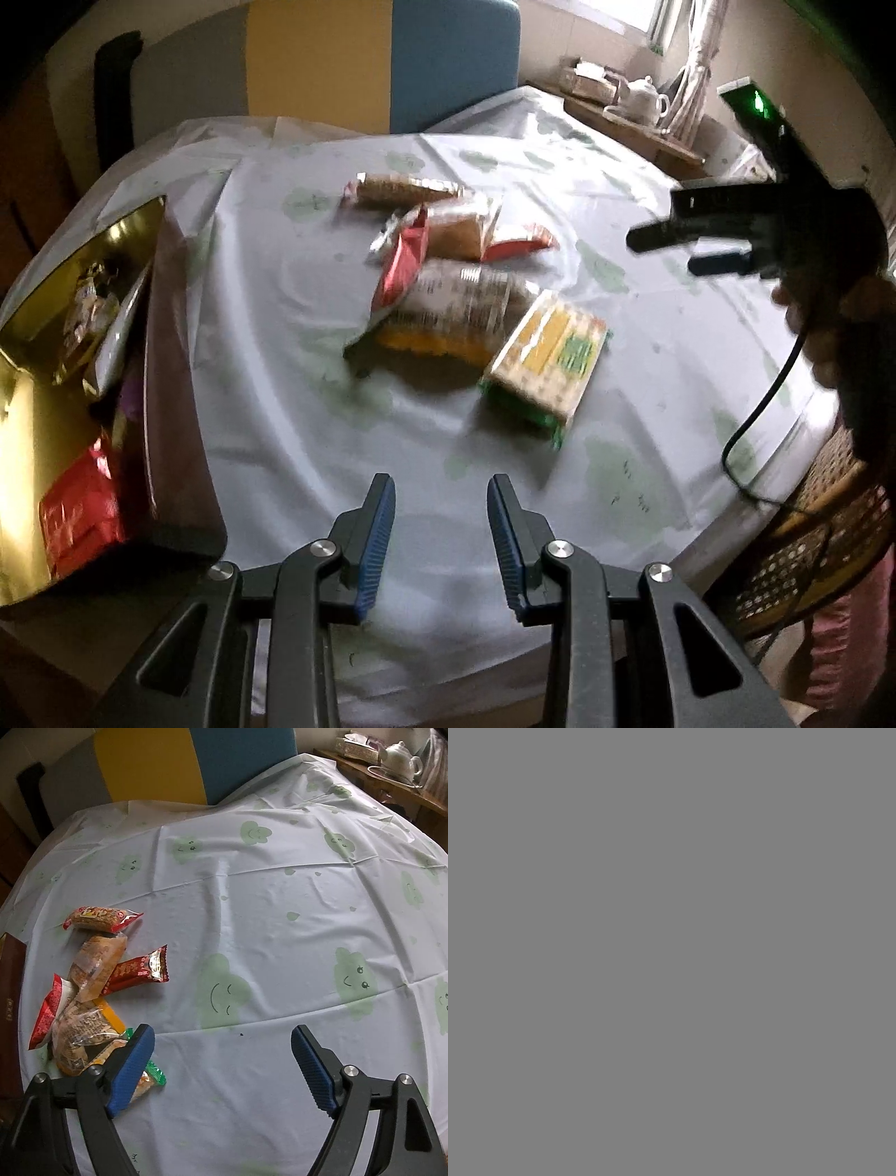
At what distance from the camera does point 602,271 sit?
0.842 feet

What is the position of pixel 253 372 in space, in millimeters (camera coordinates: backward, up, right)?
(-164, 9, -98)

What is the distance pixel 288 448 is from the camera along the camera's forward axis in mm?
147

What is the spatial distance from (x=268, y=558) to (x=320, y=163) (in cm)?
36.9

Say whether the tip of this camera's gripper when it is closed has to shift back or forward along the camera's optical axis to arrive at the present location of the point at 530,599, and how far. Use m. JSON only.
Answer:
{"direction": "back", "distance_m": 0.068}

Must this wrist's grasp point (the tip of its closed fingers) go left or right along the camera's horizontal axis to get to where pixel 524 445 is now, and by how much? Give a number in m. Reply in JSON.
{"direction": "right", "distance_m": 0.041}

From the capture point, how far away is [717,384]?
0.676ft

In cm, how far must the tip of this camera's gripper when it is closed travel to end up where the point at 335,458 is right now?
5.1

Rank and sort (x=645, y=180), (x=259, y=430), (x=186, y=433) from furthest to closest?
(x=645, y=180) > (x=259, y=430) > (x=186, y=433)

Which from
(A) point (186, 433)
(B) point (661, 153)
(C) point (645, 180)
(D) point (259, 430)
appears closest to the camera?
(A) point (186, 433)

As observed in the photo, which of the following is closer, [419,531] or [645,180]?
[419,531]

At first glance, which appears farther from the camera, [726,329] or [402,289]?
[726,329]

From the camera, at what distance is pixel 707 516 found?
0.15 metres

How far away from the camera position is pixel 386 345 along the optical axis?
0.18 metres

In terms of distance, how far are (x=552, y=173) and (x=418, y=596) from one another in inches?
17.77

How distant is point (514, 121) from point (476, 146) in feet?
1.62

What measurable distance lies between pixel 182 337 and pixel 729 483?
0.36 m

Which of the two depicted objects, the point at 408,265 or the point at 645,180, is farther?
the point at 645,180

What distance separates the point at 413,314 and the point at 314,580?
137 mm

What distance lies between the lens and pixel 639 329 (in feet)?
0.73

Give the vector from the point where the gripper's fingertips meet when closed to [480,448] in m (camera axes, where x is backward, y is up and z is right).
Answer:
(-0.030, 0.008, 0.019)

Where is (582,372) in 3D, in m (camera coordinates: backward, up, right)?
(-0.168, 0.009, 0.073)

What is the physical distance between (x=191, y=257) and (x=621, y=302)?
0.34 meters

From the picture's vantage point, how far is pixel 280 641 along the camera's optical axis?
44mm

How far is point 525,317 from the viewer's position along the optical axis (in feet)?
0.61

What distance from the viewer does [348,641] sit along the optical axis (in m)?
0.11

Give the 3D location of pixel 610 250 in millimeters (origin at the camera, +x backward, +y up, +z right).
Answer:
(-277, 131, 159)
